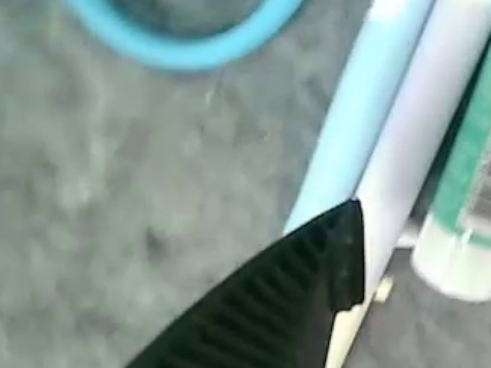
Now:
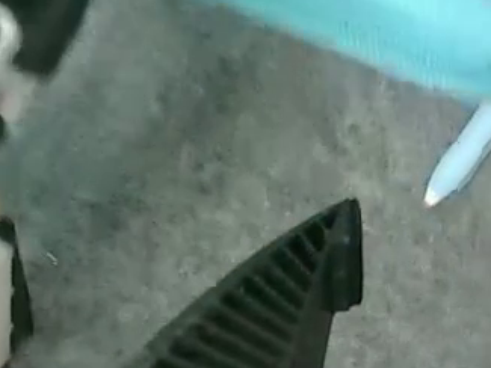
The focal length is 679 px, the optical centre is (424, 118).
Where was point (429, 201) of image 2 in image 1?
hidden
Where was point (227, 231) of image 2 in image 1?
out of view
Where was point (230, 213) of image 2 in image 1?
out of view
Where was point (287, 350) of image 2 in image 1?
on the gripper
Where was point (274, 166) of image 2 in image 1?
out of view
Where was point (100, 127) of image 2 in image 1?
out of view
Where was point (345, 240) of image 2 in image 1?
on the gripper
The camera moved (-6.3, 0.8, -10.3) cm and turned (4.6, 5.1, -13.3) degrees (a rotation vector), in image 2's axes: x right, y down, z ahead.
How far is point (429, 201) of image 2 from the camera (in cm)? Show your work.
Same point in image 1: hidden, so can't triangulate
Depth ≈ 24.8 cm
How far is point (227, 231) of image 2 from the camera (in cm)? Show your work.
Same point in image 1: out of view, so can't triangulate
Depth ≈ 25.1 cm
